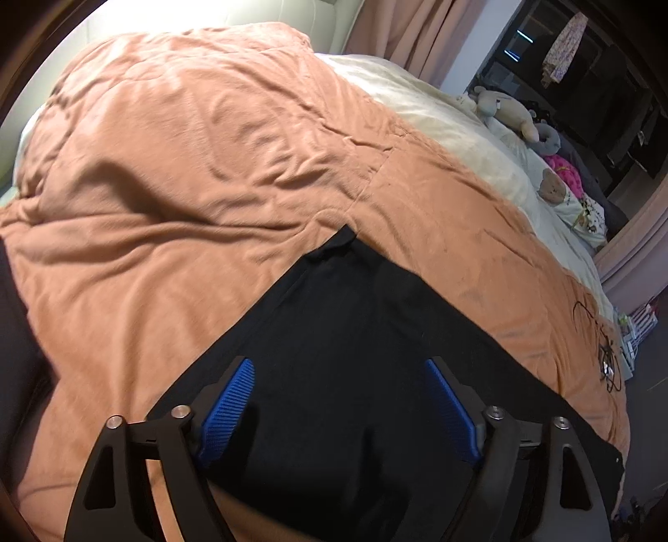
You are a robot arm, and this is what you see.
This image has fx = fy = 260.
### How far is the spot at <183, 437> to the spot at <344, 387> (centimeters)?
The distance is about 14.0 cm.

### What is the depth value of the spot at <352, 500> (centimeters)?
Around 13.7 cm.

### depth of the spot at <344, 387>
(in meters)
I'd estimate 0.183 m.

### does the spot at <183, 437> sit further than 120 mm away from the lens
no

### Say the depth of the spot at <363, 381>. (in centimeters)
19.0 cm.

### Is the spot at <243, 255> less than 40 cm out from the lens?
yes

